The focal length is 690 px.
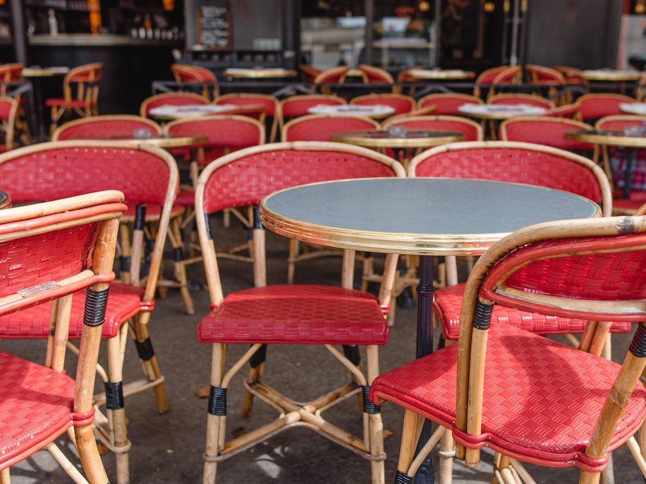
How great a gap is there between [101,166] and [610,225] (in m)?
1.64

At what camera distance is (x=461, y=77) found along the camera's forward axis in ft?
29.1

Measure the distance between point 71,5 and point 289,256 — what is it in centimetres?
1035

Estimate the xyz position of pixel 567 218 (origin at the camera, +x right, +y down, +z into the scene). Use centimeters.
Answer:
(51, -5, 143)

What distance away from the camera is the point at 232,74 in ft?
27.2

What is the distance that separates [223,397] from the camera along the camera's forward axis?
5.57 feet

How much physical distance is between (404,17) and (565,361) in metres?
10.8

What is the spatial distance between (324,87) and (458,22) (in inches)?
278

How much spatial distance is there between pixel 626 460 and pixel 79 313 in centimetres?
153

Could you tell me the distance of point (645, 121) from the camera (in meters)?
3.53

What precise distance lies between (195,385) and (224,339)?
820mm

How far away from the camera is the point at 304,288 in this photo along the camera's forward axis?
198 centimetres

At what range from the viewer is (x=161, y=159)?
2032mm

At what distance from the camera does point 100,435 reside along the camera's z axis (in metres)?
1.87

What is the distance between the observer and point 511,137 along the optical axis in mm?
3615

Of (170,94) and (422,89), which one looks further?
(422,89)

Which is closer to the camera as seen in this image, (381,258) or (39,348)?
(39,348)

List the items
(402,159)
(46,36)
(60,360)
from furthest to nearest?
1. (46,36)
2. (402,159)
3. (60,360)

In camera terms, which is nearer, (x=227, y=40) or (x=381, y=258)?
(x=381, y=258)

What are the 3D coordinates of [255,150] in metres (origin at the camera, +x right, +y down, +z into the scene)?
(-0.20, -0.27, 2.04)

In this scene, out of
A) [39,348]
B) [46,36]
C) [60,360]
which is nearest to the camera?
[60,360]

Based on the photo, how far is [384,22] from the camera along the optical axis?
11287 mm

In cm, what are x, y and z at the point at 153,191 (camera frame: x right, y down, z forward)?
(-50, -15, 204)
